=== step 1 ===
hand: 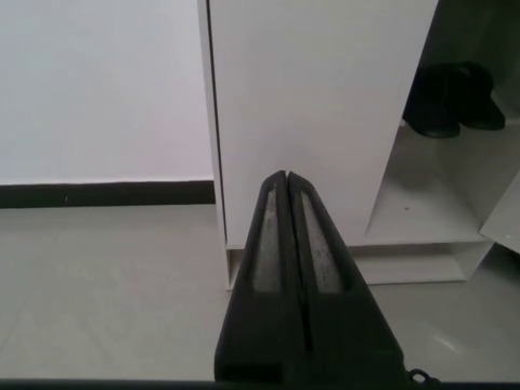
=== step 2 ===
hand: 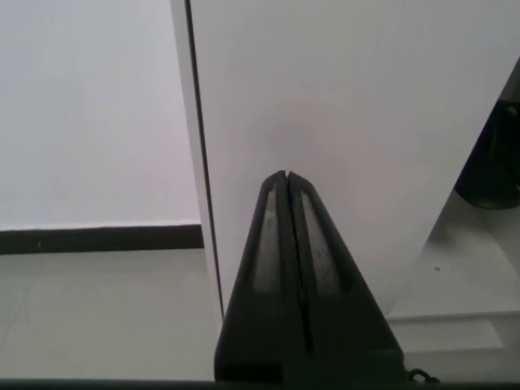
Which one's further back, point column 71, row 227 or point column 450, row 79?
point column 71, row 227
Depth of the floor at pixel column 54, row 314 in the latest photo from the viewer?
70.6 centimeters
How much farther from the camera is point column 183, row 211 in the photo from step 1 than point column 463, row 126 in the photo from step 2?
61.8 centimeters
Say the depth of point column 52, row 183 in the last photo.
69.6 centimeters
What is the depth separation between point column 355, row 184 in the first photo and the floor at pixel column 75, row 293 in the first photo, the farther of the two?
18.3 centimeters
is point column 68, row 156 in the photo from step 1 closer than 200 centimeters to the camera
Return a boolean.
true
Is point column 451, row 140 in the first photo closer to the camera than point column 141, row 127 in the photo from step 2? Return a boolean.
false
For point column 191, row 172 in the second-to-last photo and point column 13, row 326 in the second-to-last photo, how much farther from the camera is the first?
19.6 centimeters
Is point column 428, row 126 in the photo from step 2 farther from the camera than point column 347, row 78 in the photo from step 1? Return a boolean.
false
